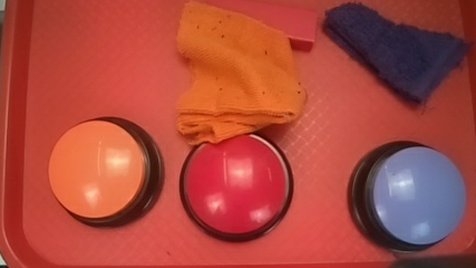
Question: Judging by the image, how wide do you think the red button is?
Answer: 8.0 cm.

Question: Which of the red tray and the red button is at the greater distance from the camera?
Answer: The red tray.

Question: What is the Euclidean distance between the orange knitted cloth at (238, 72) and the red button at (238, 187)?
Answer: 8.1 cm.

